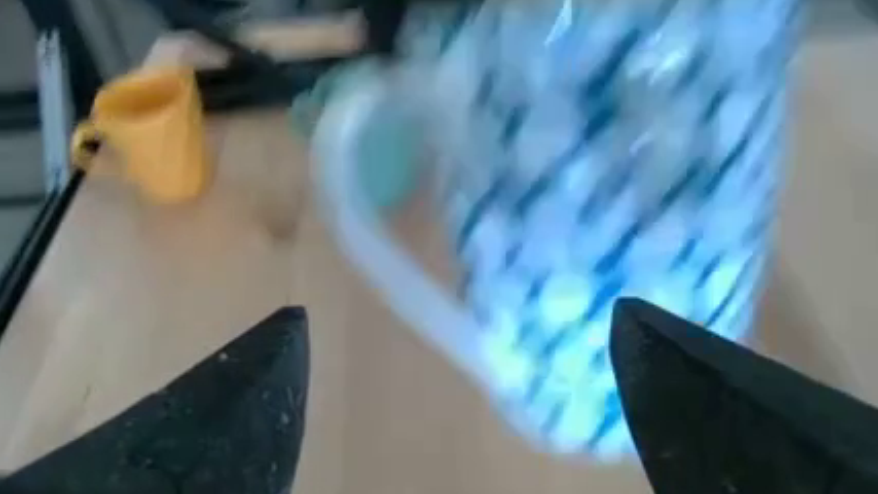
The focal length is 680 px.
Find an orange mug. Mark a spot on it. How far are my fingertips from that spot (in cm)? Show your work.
Where the fingertips would meet: at (457, 345), depth ≈ 10.9 cm
Orange mug: at (147, 118), depth ≈ 55.7 cm
Forward = object depth - fingertip depth = 55.7 - 10.9 = 44.8 cm
Right of the fingertips ≈ -21.4 cm
Down from the fingertips ≈ -11.1 cm
Distance = √(forward² + right² + down²) = √(44.8² + (-21.4)² + (-11.1)²) = 50.9 cm
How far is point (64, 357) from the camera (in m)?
0.507
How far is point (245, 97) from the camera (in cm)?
72.4
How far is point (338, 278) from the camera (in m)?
0.534
